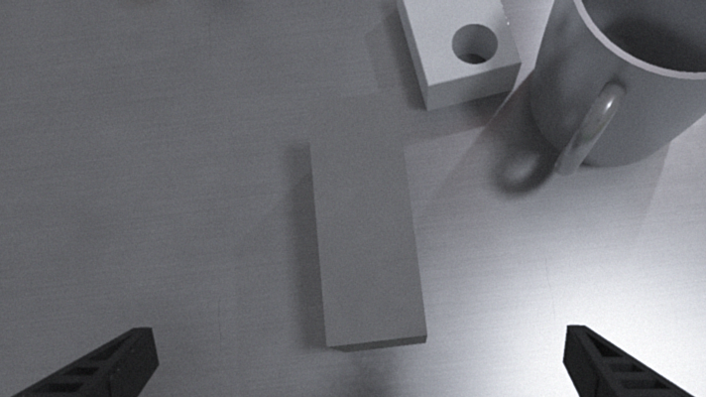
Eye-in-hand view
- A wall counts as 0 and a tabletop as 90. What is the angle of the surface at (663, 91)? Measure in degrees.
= 0
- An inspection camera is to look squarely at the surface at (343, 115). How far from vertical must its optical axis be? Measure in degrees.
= 0
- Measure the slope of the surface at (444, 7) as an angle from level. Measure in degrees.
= 0
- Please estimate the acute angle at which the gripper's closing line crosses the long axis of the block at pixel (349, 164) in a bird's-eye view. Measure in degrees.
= 84
